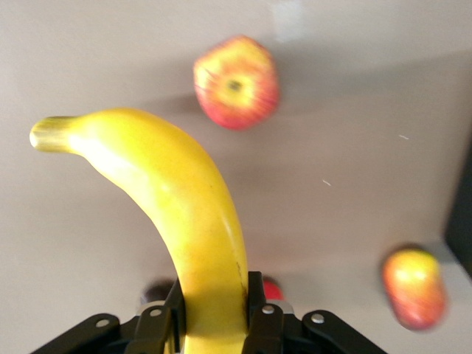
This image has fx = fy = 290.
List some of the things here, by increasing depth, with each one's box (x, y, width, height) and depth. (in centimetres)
1. red yellow apple: [194, 35, 86, 95], 21.9 cm
2. red yellow apple: [382, 247, 66, 83], 32.4 cm

